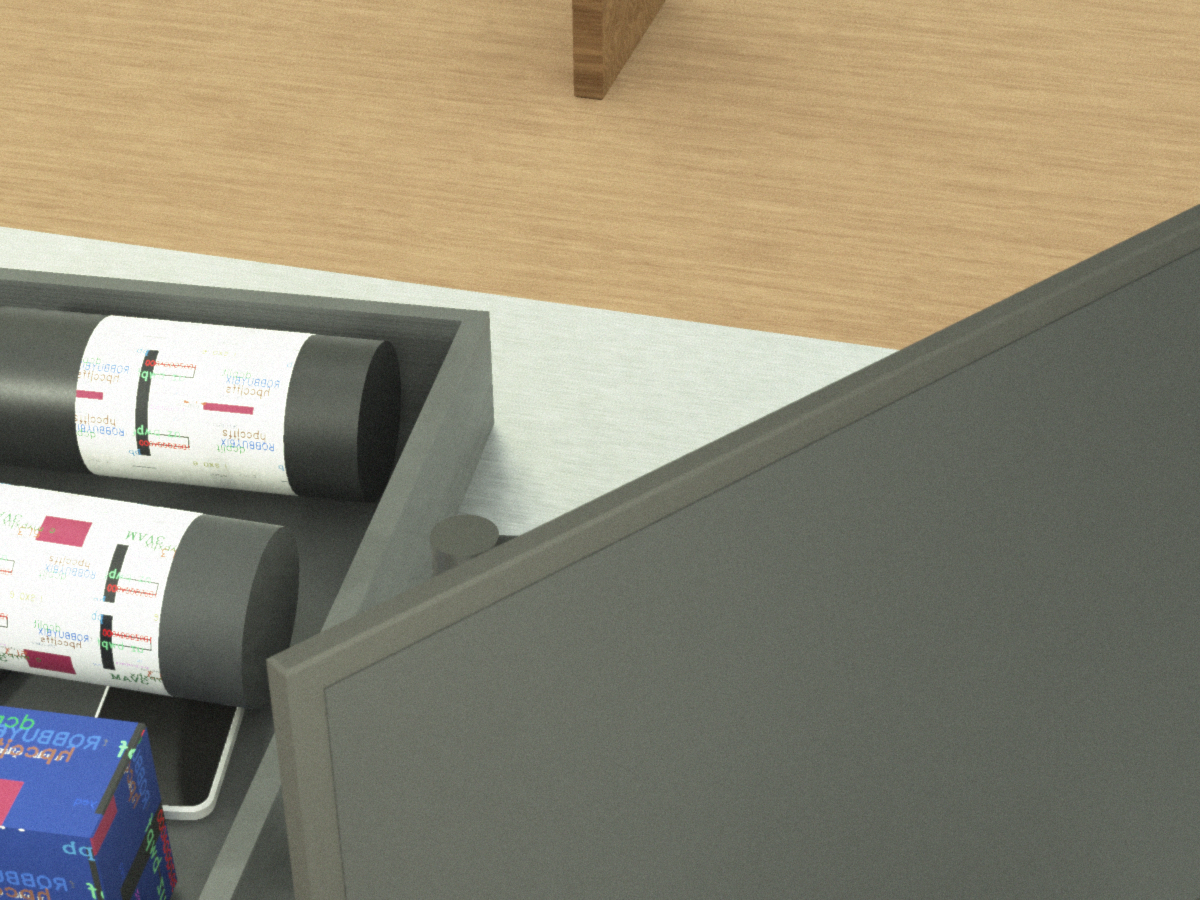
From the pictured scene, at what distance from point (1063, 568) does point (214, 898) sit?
15.49 inches

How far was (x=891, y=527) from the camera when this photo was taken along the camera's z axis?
2.055 ft

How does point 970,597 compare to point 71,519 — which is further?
point 71,519

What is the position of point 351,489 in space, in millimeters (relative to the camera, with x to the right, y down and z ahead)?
(-132, 21, 1222)

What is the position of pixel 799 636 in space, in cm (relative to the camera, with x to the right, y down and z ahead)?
(5.4, 5.0, 62.1)

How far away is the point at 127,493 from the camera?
4.163 feet

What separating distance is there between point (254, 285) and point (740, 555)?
917 mm

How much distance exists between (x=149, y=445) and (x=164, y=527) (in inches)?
6.15

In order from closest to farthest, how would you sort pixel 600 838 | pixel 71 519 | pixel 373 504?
1. pixel 600 838
2. pixel 71 519
3. pixel 373 504

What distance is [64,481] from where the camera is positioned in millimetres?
1279

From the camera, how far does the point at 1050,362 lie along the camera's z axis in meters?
0.641

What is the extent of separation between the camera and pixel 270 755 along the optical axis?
0.986m

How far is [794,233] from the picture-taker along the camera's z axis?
307.2 centimetres

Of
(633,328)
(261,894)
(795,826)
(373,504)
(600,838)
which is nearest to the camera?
(600,838)

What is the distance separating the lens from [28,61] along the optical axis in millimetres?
3540

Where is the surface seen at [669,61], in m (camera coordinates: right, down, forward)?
(0.106, -0.591, 3.514)

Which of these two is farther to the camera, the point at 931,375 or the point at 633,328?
the point at 633,328

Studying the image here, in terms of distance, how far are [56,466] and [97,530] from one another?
19.3 cm

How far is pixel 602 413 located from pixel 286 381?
20.7 cm

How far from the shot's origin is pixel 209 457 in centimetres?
122.4

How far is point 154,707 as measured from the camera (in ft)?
3.639

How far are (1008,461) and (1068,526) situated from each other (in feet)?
0.160

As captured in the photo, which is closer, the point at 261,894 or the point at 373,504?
the point at 261,894
